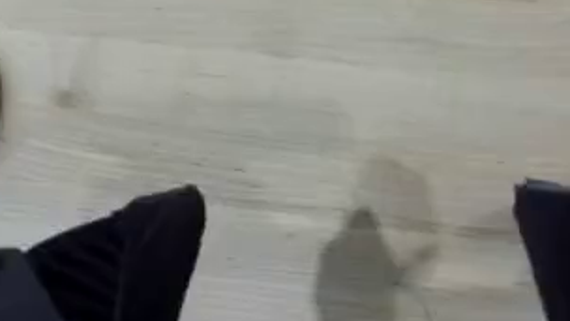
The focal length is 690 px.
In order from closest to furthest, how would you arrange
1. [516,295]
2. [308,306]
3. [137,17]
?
[516,295]
[308,306]
[137,17]

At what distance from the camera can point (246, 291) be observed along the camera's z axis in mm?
393

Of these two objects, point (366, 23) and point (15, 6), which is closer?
point (366, 23)

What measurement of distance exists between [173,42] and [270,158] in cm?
9.5

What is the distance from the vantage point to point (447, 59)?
384 millimetres

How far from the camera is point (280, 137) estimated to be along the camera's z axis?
1.313 ft

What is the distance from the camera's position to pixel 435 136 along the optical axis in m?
0.380

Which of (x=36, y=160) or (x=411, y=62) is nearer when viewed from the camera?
(x=411, y=62)

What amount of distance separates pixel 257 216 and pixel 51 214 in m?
0.126

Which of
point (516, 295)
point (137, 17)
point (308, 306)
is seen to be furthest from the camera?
point (137, 17)

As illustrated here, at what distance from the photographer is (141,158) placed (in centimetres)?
41.8

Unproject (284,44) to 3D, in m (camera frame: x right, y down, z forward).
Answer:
(0.000, -0.069, 0.407)

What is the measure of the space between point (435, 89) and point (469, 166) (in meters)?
0.048

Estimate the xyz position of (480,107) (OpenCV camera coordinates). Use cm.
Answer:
(11.0, -3.0, 37.7)

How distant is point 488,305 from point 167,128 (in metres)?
0.210

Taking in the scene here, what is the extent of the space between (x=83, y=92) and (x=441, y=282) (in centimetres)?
24.2

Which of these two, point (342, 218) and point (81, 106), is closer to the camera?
point (342, 218)

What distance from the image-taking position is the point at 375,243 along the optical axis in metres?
0.380

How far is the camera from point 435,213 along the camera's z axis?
37.5 cm

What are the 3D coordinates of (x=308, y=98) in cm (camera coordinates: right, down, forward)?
(1.4, -3.6, 40.0)

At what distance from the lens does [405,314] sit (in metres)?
0.372

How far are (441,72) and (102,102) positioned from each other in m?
0.204

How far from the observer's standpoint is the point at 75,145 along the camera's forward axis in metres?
0.428
